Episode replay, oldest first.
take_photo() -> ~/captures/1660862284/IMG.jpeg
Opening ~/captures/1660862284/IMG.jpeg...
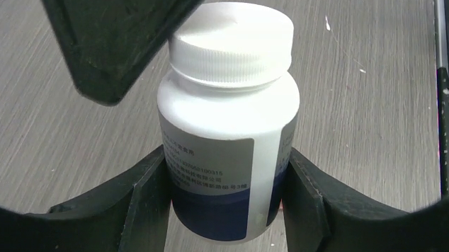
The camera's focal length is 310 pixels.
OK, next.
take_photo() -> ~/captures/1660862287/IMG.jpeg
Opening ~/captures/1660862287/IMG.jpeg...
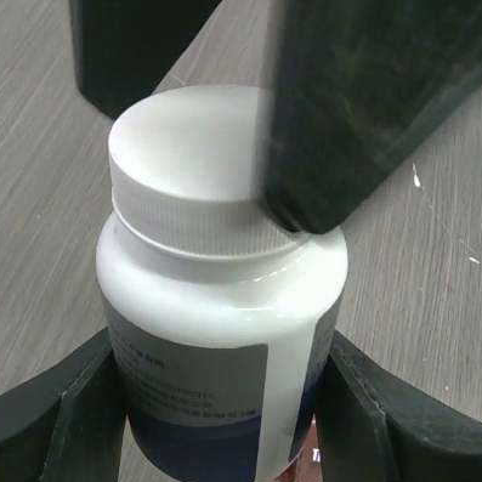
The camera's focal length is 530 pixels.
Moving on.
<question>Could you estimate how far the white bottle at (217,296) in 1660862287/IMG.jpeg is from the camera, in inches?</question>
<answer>about 3.5 inches</answer>
